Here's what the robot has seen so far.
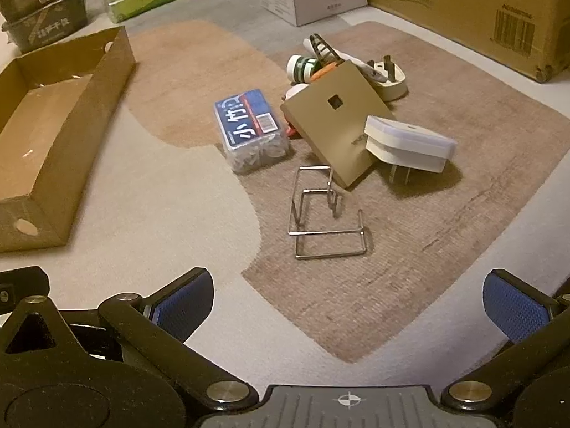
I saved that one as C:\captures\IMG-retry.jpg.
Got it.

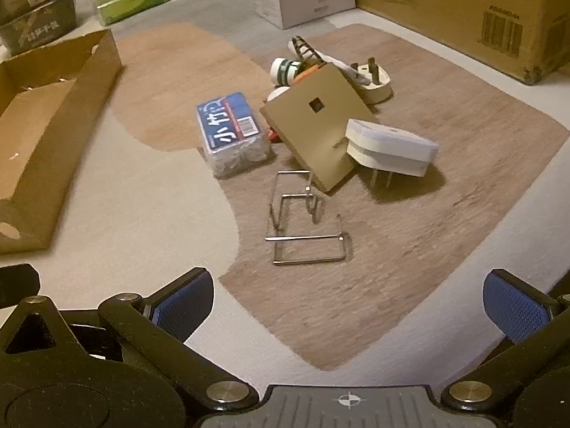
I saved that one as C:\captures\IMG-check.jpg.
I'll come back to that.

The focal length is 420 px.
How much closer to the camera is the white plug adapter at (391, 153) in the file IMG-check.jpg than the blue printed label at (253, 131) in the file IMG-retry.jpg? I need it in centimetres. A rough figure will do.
6 centimetres
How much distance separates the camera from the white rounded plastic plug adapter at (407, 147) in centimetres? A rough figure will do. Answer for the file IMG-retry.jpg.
around 31 centimetres
